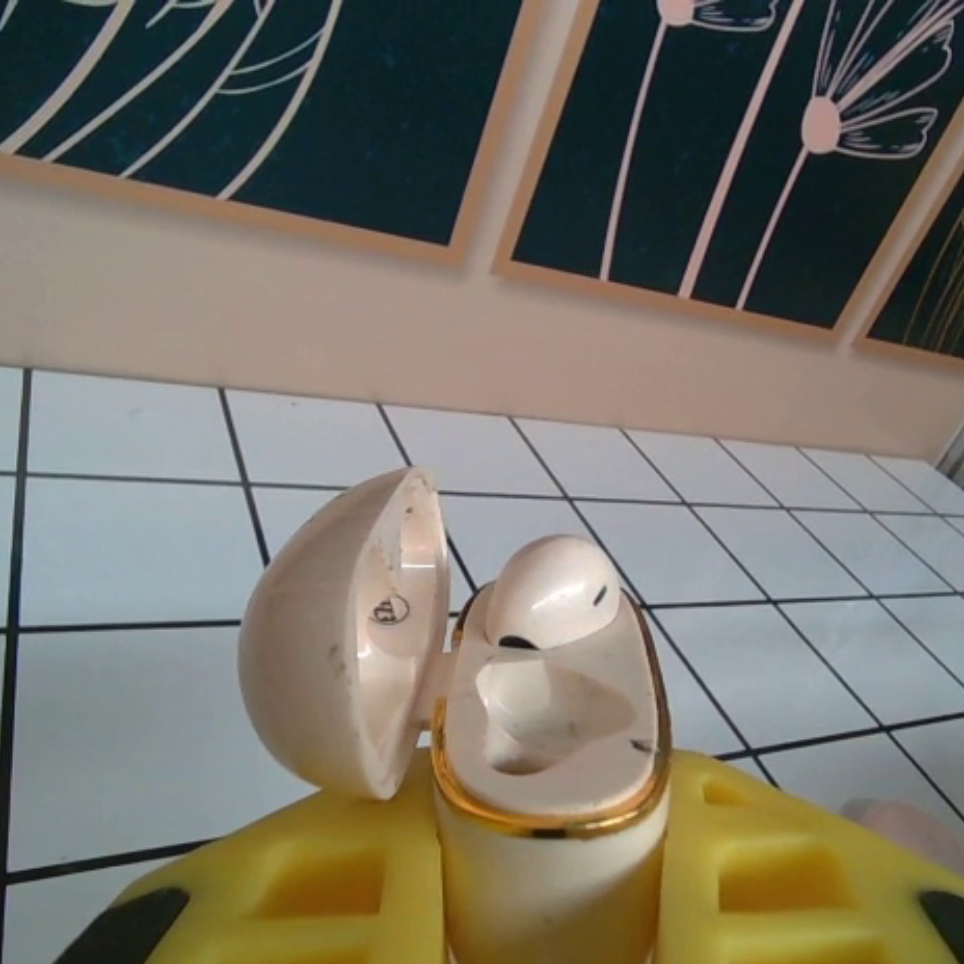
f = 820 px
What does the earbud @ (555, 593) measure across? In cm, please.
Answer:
~1.5 centimetres
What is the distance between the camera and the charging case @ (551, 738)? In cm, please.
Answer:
~7.9 centimetres
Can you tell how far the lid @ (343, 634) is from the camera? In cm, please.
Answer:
~6.7 centimetres
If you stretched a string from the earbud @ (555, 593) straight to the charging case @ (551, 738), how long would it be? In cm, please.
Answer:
~1.7 centimetres
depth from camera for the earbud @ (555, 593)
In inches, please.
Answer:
~3.6 inches
